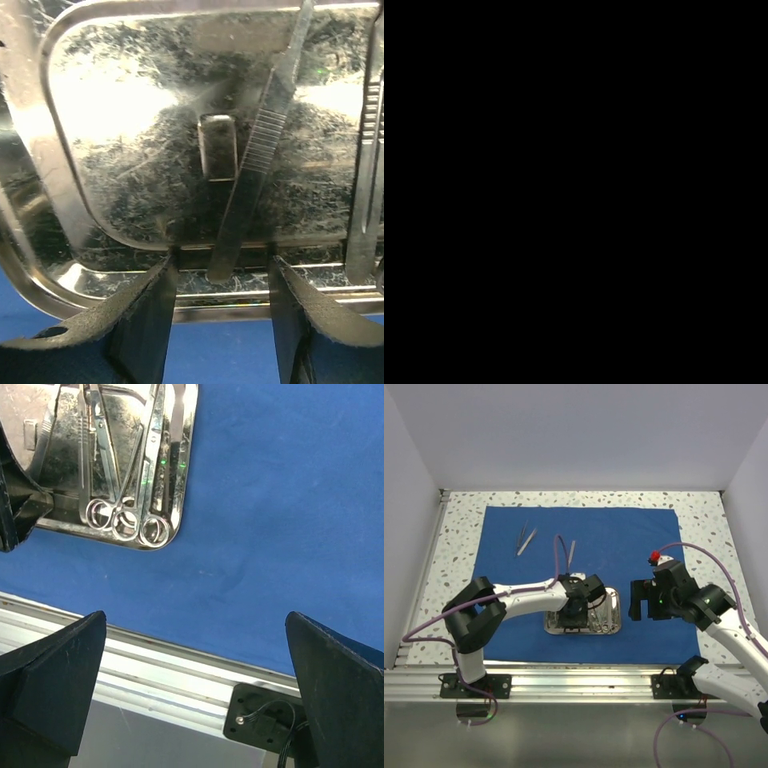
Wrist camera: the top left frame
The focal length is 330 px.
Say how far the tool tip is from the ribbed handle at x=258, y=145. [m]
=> 0.057
